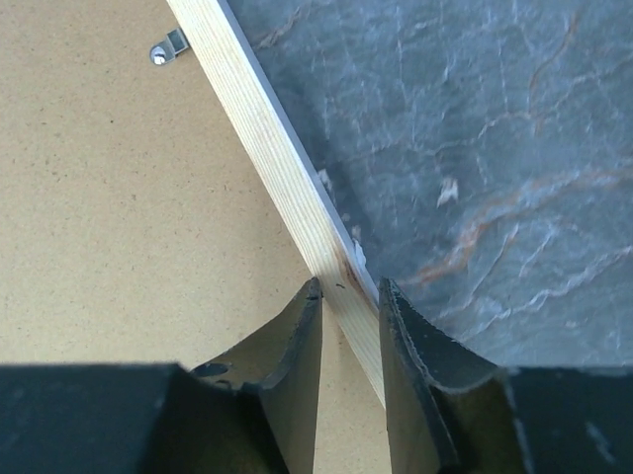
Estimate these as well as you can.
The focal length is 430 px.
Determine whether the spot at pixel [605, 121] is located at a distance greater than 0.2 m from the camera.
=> no
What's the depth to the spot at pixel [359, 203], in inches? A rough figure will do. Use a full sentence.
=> In camera coordinates, the spot at pixel [359, 203] has a depth of 6 in.
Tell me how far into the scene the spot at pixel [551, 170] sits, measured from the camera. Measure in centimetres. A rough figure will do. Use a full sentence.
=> In camera coordinates, the spot at pixel [551, 170] has a depth of 15 cm.
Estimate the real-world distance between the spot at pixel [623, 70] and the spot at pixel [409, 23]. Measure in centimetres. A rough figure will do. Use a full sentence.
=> The distance of the spot at pixel [623, 70] from the spot at pixel [409, 23] is about 8 cm.
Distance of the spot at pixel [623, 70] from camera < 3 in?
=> no
